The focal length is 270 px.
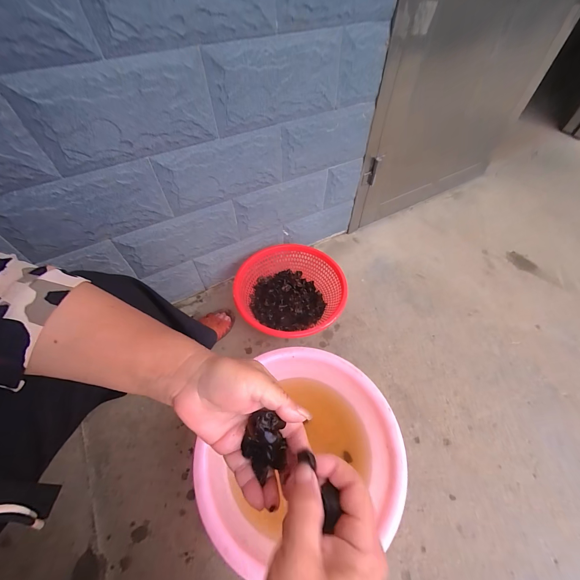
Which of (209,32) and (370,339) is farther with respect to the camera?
(370,339)

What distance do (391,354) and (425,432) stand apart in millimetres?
188

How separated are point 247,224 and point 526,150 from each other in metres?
1.395

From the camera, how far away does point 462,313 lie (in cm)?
78.1

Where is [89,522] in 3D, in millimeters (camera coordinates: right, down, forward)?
(-385, 448, 515)

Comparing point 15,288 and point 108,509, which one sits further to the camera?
point 108,509

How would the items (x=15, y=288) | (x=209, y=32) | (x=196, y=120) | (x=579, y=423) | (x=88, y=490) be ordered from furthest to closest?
(x=579, y=423) → (x=88, y=490) → (x=196, y=120) → (x=209, y=32) → (x=15, y=288)

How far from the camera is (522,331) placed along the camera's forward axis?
0.758 meters

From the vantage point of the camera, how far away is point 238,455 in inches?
9.20

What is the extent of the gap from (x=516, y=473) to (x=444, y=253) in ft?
1.982

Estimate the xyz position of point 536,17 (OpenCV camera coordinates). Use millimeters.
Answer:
(645, -712, 701)

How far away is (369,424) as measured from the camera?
0.527 meters

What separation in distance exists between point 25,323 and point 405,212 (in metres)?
1.072

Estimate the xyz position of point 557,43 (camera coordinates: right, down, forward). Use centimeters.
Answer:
(81.3, -75.1, 81.5)

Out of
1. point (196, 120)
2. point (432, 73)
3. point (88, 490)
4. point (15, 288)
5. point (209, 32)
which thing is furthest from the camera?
point (432, 73)

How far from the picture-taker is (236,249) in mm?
759

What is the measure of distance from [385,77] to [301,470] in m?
0.748

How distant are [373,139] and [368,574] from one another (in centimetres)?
80.2

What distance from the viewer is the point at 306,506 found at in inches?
6.75

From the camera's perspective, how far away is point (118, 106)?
42.1cm

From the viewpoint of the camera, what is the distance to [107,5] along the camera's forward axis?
34.9 cm

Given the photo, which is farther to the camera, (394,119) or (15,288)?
(394,119)

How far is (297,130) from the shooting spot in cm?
59.0
